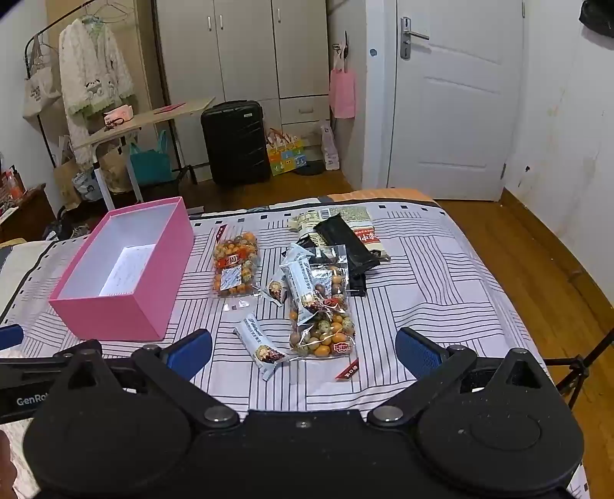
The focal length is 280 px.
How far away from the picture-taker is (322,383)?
343mm

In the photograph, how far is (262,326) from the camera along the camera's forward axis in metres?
0.414

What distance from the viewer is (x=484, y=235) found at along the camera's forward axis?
130.6cm

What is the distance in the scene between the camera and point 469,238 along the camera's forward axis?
1287 mm

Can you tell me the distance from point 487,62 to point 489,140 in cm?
47.4

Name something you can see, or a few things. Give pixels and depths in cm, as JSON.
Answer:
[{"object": "open pink box", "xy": [127, 303], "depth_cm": 34.0}, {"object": "white snack bar", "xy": [259, 345], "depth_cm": 36.1}, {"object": "bed", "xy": [441, 268], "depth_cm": 47.2}]

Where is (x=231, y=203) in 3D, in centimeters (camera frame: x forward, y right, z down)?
(160.0, -41.1, -36.7)

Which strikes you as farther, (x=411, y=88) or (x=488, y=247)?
(x=488, y=247)

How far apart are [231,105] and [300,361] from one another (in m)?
1.567

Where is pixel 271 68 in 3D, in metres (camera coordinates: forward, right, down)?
(1.469, -0.193, -1.239)

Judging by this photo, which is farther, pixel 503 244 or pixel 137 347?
pixel 503 244

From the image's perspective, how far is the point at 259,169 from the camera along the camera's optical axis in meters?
1.714

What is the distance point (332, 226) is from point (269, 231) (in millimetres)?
157

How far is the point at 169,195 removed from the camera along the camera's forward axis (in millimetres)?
1496

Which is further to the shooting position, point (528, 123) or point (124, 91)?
point (124, 91)

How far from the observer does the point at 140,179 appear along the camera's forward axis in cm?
140.8

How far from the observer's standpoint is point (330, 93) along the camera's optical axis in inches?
61.45

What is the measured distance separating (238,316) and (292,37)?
1762 millimetres
